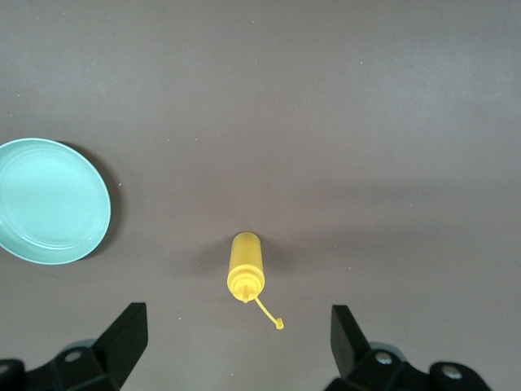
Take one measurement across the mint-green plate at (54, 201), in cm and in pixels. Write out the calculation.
True size ≈ 19.5 cm
Edges: (55, 142), (55, 264)
Size in pixels = 264 − 142 = 122 px
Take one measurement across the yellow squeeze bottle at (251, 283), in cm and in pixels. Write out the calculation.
True size ≈ 4.6 cm
Edges: (229, 290), (265, 280)
Size in pixels = √((265 − 229)² + (290 − 280)²) = 37 px
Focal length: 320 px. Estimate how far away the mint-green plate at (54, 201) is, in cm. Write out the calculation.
Distance = focal length × true size / size in pixels = 320 × 19.5 / 122 = 51.1 cm
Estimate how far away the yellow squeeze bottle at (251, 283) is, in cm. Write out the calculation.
Distance = focal length × true size / size in pixels = 320 × 4.6 / 37 = 39.8 cm
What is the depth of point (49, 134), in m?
0.48
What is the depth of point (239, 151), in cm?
49.5
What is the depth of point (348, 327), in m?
0.12
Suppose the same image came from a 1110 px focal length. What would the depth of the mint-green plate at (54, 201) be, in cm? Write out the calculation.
Distance = focal length × true size / size in pixels = 1110 × 19.5 / 122 = 177.4 cm
